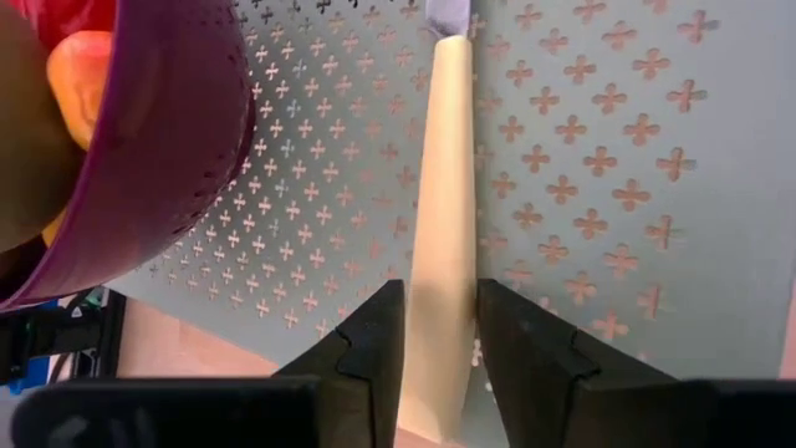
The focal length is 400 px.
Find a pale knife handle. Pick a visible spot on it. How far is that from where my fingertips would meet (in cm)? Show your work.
Where the fingertips would meet: pixel (439, 293), depth ≈ 10.9 cm
Pale knife handle: pixel (445, 187), depth ≈ 10.9 cm
Ahead = object depth − fingertip depth = 10.9 − 10.9 = 0.0 cm
Right of the fingertips ≈ 0.2 cm
Down from the fingertips ≈ -2.9 cm
Distance = √(ahead² + right² + down²) = √(0.0² + 0.2² + (-2.9)²) = 2.9 cm
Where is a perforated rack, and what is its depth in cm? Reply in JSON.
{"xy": [586, 162], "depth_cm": 10.2}
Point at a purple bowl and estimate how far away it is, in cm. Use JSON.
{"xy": [174, 137], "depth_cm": 10.7}
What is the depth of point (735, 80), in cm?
8.6
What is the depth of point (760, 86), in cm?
8.4
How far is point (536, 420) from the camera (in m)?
0.069
